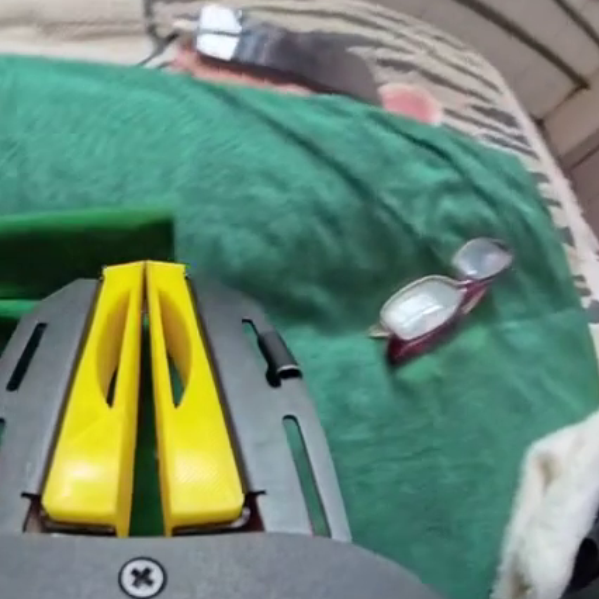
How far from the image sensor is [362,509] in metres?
0.299

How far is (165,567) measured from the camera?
1.75 inches

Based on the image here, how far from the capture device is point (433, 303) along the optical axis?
0.356m

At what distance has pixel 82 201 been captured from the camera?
24.7 centimetres

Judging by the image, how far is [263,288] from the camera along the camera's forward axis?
30.7 centimetres

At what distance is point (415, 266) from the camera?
1.271 feet
